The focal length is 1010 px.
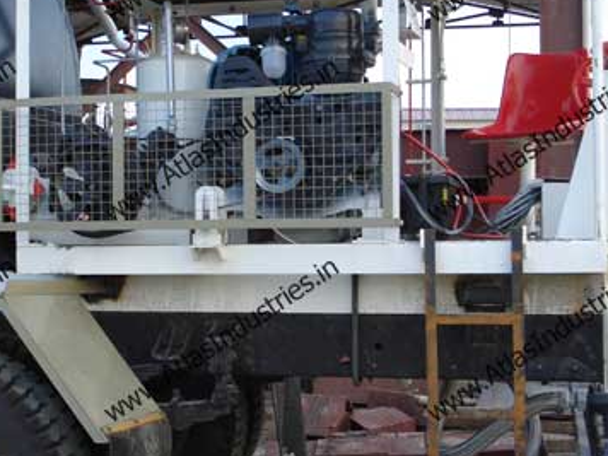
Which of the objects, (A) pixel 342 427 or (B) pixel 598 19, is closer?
(B) pixel 598 19

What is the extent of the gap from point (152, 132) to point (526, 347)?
1630mm

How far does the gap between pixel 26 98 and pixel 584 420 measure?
2.67m

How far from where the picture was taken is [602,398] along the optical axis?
405 centimetres

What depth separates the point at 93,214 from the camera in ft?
12.8

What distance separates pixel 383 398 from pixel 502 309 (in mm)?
3992

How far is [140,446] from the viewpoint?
145 inches

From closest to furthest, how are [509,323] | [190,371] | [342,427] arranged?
1. [509,323]
2. [190,371]
3. [342,427]

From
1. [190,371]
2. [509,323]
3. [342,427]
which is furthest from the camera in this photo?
[342,427]

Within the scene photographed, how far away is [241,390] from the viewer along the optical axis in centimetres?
517

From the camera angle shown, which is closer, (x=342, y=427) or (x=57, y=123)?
(x=57, y=123)

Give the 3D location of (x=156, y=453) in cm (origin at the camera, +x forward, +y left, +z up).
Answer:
(378, 56, -85)

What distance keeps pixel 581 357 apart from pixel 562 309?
19 centimetres

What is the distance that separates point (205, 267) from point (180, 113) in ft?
2.26

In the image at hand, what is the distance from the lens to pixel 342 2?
14.8 feet

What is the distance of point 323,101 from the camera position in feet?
12.2

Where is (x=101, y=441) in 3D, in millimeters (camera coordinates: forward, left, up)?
(3536, 715, -754)

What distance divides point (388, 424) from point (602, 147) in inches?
144

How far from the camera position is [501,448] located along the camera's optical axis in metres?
5.85

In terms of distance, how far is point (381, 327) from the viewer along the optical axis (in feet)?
12.7

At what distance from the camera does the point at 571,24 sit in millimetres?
8078

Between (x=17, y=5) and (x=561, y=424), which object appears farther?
(x=561, y=424)

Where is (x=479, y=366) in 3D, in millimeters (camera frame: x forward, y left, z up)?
(3819, -653, -517)
